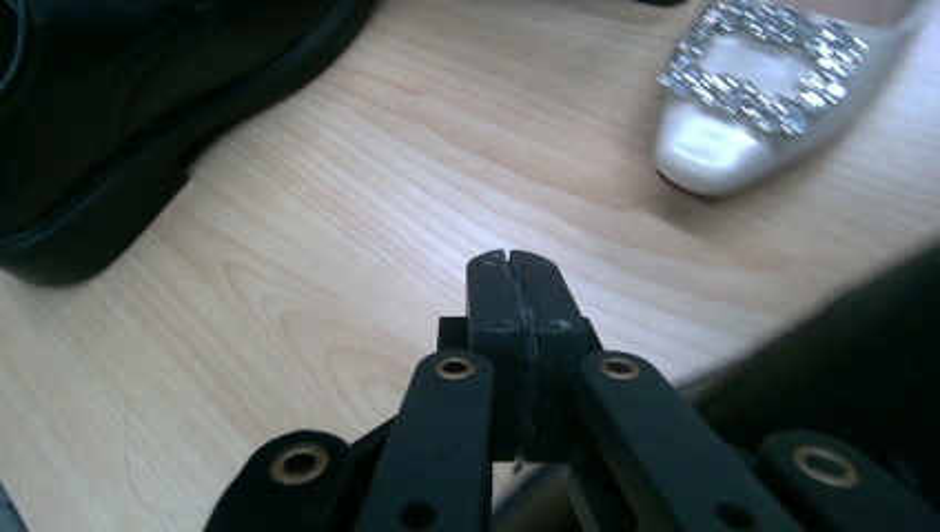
Query: With left and right reversed by mistake, which of the shoe at x=136, y=76 or the smooth toe cap at x=712, y=156 would be picked as 'the one on the right'?
Result: The shoe.
Query: Which side of the shoe at x=136, y=76, left or right, should a spoon go if it must sit between the shoe at x=136, y=76 and the jewelled buckle at x=781, y=27 in the picture?
Result: Right.
Query: Would the centre of the photo get closer to the jewelled buckle at x=781, y=27 if the jewelled buckle at x=781, y=27 were nudged slightly leftward?
Result: Yes.
